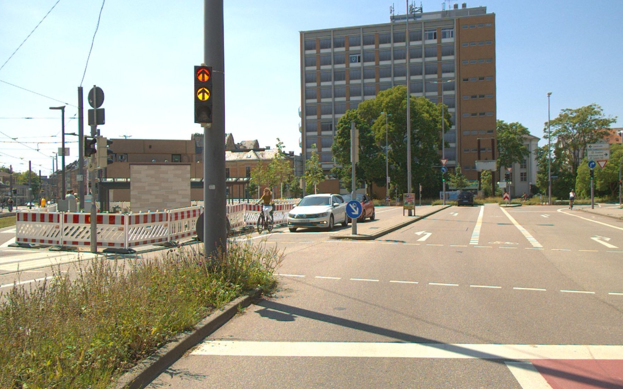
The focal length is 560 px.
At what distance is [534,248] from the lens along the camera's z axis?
620 inches

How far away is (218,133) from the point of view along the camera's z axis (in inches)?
336

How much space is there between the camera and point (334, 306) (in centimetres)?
773

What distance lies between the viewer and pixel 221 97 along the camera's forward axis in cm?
855

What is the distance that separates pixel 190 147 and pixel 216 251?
5701 cm

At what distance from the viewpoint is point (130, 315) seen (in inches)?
197

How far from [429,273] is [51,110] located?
53.7ft

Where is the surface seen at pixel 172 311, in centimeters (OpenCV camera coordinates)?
(-141, 114, 574)

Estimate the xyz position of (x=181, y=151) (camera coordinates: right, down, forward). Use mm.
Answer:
(-14600, -4663, 63526)

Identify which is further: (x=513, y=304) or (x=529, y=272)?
(x=529, y=272)

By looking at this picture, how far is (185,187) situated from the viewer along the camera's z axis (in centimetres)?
2652

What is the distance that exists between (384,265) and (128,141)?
54.6 m

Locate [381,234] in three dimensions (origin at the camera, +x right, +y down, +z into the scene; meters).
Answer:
(2.37, 1.28, 19.17)

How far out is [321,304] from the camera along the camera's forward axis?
781 centimetres

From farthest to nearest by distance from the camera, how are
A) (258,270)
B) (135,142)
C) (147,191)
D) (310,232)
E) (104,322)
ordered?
(135,142)
(147,191)
(310,232)
(258,270)
(104,322)

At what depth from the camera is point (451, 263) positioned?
12604 millimetres

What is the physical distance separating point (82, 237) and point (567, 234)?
17833 millimetres

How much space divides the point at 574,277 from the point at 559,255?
3949 mm

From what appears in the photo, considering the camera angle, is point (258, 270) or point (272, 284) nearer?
point (272, 284)

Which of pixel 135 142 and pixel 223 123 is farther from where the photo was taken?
pixel 135 142

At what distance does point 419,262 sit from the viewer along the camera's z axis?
1269 cm

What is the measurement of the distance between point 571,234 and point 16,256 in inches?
728

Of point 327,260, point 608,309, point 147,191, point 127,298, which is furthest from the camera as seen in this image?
point 147,191
